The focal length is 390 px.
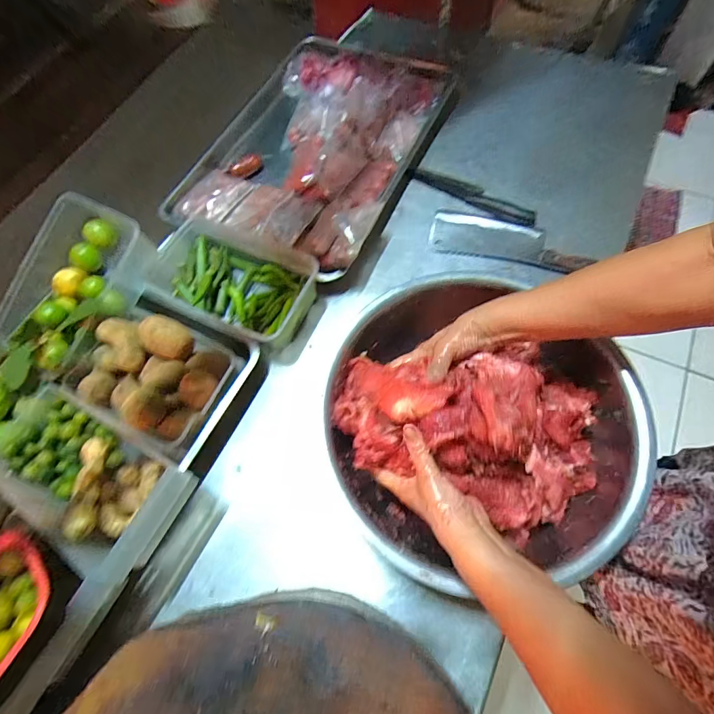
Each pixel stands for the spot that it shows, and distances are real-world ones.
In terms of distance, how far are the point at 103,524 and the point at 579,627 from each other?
1.627ft

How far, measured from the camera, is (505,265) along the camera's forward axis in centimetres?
66.5

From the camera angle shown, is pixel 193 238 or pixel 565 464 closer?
pixel 565 464

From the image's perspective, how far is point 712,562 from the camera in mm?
332

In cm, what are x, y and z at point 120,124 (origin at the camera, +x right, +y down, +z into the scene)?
(-77.1, -75.9, 127.9)

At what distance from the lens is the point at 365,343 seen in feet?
1.830

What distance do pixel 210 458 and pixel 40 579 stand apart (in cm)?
21.7

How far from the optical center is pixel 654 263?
351 millimetres

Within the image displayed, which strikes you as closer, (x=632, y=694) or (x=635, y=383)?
(x=632, y=694)

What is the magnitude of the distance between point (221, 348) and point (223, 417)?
0.105m

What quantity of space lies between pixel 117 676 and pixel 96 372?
0.367m

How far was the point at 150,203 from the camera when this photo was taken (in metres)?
1.570

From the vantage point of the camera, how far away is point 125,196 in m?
1.543

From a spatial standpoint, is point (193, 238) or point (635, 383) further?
point (193, 238)

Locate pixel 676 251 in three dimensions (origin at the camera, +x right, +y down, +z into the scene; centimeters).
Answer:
(28.4, -9.4, 33.9)

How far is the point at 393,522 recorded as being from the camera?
19.39 inches

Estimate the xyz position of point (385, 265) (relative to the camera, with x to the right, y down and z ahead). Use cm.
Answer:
(5.1, -16.3, 69.1)

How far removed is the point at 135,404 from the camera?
1.705 ft

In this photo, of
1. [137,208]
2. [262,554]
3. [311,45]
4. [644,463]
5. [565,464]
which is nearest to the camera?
[644,463]

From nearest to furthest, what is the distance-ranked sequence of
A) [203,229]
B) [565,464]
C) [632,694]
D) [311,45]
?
1. [632,694]
2. [565,464]
3. [203,229]
4. [311,45]

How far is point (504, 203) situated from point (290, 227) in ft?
1.272

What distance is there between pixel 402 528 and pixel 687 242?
0.414m

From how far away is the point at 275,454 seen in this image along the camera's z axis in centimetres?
61.0
